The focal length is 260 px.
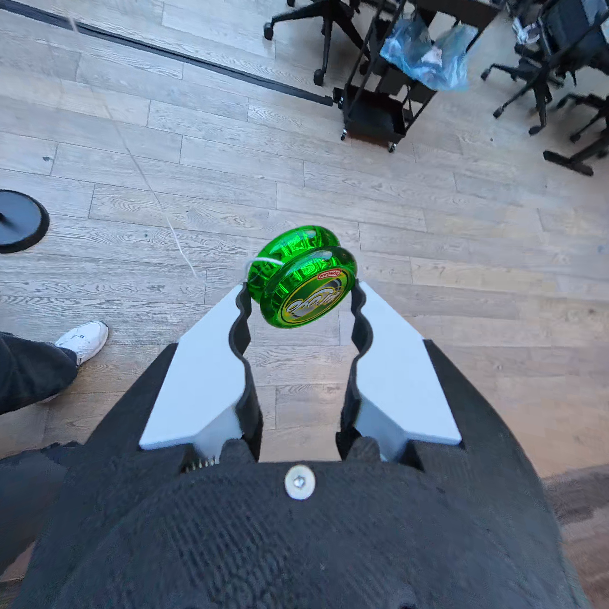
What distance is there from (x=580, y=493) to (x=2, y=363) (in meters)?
2.414

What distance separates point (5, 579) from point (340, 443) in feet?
3.477

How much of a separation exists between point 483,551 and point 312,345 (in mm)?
1116

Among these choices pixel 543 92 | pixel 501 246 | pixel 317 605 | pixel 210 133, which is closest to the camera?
pixel 317 605

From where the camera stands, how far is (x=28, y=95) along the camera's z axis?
1058 mm

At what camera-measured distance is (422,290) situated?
1400mm

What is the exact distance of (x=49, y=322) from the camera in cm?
89.4

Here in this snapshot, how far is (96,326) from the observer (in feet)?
2.889

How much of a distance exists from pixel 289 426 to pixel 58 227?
3.870 feet

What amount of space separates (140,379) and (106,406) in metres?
1.078

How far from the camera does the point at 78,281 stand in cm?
95.0

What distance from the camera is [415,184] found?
1583 millimetres

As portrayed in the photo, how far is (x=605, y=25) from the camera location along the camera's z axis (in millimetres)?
1629

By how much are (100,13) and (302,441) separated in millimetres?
2218

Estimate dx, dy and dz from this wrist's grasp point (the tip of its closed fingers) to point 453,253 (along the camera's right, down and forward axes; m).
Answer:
(0.898, -0.291, 1.382)

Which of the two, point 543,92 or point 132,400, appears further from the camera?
point 543,92

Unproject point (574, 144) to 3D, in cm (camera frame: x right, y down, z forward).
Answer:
(242.6, -143.3, 229.2)

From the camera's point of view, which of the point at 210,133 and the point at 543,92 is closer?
the point at 210,133

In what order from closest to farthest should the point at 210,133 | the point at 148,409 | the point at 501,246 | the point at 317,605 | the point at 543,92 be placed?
the point at 317,605
the point at 148,409
the point at 210,133
the point at 501,246
the point at 543,92

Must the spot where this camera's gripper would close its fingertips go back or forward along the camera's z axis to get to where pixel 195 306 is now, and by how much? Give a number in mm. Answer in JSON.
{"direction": "forward", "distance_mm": 894}

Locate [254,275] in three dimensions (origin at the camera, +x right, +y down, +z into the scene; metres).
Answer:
(-0.025, -0.014, 0.127)

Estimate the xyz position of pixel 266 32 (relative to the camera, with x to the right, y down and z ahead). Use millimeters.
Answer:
(-220, -1578, 1480)

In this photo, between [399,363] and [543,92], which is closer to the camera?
[399,363]

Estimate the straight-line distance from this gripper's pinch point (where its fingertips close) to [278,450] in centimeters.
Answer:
103.8

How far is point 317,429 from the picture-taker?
1066 mm

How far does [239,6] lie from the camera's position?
151.9 cm

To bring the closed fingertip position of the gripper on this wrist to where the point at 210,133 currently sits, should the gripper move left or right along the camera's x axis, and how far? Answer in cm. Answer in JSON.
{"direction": "left", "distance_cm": 46.1}
